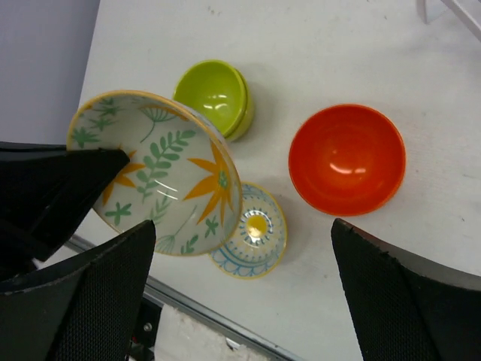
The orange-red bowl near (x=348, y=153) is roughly 0.11 meters across.
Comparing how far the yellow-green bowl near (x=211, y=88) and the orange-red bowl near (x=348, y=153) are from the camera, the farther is the yellow-green bowl.
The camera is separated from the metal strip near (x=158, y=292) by 0.50 meters.
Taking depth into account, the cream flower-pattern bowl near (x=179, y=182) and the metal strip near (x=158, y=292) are 0.34 meters apart.
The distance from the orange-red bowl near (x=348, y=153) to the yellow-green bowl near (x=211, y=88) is 0.23 meters.
